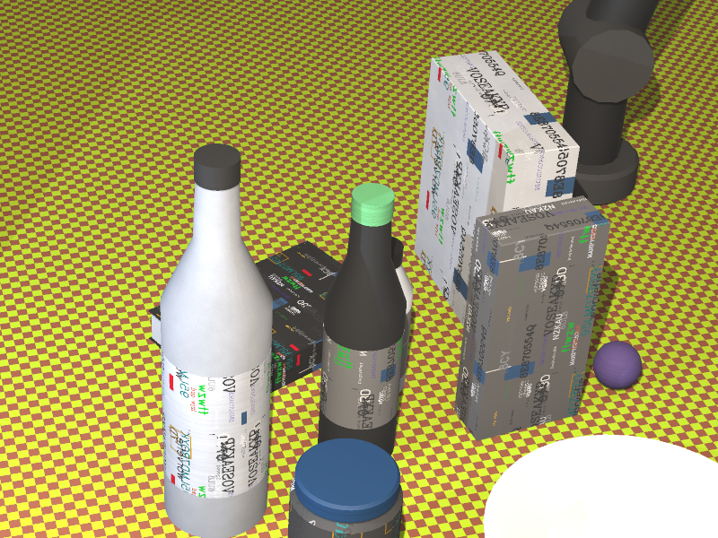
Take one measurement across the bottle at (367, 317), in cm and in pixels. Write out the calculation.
Real span ≈ 5.9 cm
Edges: (324, 314), (405, 320)
Apparent span = √((405 - 324)² + (320 - 314)²) = 81 px
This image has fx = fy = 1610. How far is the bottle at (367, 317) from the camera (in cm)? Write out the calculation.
Distance = focal length · real span / apparent span = 1610 · 5.9 / 81 = 117.3 cm
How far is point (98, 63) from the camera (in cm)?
174.7
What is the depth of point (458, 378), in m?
1.280
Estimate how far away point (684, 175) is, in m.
1.621
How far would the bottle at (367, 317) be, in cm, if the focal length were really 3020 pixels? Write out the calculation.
Distance = focal length · real span / apparent span = 3020 · 5.9 / 81 = 220.0 cm
